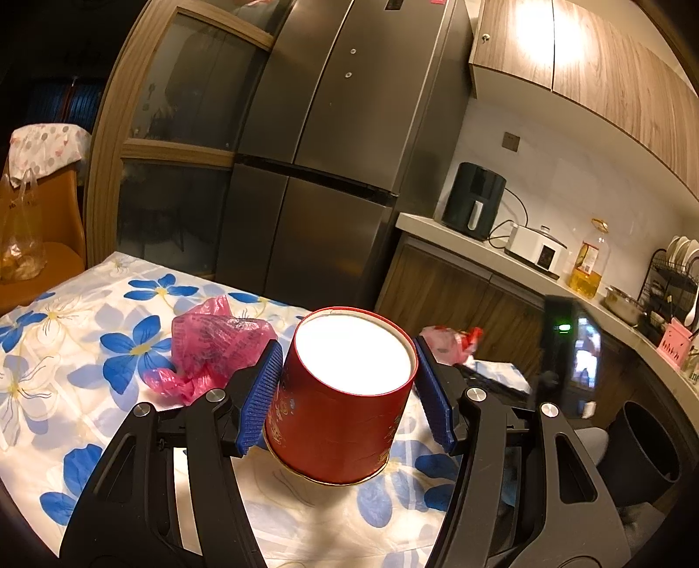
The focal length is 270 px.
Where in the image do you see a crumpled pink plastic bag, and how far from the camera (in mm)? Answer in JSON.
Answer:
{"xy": [210, 350], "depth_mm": 164}

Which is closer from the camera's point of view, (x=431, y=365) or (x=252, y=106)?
(x=431, y=365)

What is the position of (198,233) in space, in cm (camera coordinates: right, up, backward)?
(-67.0, 19.9, -105.7)

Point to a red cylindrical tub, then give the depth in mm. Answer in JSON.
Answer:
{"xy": [341, 406], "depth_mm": 79}

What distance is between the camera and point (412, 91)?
58.7 cm

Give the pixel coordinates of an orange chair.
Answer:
(61, 256)

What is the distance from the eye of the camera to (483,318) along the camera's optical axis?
0.735m

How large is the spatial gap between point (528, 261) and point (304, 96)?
3.291ft

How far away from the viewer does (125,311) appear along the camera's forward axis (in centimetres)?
22.3

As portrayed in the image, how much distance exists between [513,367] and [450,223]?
0.722 metres

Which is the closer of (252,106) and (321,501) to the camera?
(321,501)

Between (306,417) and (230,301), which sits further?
(230,301)

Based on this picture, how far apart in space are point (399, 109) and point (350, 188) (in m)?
0.275

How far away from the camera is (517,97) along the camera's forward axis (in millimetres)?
806

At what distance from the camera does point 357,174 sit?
0.714 meters

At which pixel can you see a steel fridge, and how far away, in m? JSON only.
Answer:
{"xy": [328, 152], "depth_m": 0.742}

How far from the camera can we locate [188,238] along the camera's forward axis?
102.4 centimetres

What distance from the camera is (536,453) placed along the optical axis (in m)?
0.048

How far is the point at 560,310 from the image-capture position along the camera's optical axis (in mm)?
129

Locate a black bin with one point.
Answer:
[642,446]

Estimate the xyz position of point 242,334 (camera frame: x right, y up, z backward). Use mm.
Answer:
(-72, -39, -172)

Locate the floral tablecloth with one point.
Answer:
(88,350)

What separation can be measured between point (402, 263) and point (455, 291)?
18.9 centimetres
